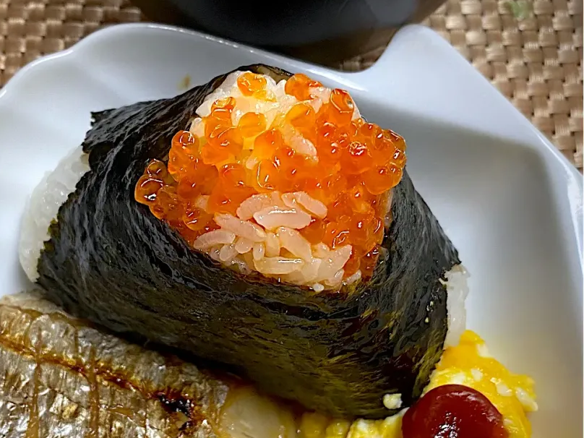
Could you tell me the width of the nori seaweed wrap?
3.1 inches

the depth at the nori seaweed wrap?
8.2 inches

